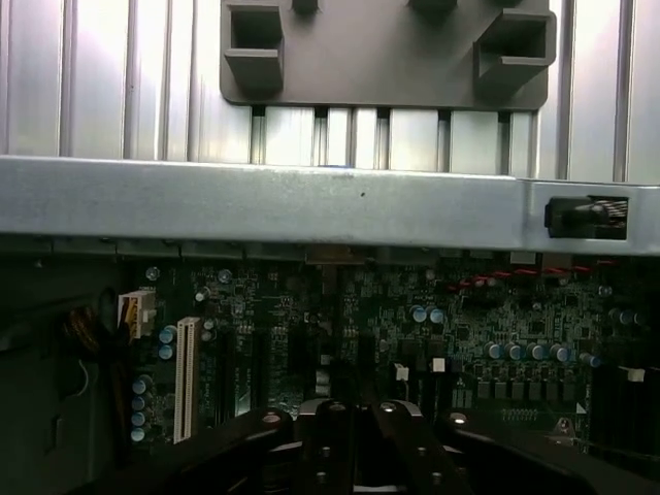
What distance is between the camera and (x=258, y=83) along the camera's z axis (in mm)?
245

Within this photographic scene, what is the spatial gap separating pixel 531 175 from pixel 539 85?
58 millimetres

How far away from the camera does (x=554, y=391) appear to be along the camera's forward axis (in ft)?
0.792

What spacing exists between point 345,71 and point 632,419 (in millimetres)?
276

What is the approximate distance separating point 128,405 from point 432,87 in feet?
0.869

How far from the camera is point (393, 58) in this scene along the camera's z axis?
0.838 ft

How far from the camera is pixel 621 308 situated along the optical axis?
246 millimetres

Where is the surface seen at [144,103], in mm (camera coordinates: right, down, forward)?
(-116, -94, 255)

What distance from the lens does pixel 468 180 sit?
0.090 meters

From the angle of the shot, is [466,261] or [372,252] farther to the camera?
[466,261]

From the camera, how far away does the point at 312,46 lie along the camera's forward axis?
0.253 m

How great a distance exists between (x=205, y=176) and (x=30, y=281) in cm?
11.8

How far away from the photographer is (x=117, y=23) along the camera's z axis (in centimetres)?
25.4

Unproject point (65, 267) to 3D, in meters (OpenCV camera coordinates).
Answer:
(-0.118, 0.007, 0.180)

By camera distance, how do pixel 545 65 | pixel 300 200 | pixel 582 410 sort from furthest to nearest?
pixel 582 410, pixel 545 65, pixel 300 200

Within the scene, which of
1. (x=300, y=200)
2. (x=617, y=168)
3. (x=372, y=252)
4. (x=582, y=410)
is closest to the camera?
(x=300, y=200)

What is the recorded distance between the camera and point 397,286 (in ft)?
0.791

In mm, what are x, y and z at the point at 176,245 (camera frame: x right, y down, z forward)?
(-48, -2, 128)

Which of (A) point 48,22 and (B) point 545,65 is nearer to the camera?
(B) point 545,65

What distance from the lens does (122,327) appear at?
0.198m

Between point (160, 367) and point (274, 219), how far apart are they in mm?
184

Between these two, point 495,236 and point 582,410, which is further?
point 582,410

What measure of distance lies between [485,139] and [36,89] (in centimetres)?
28.6
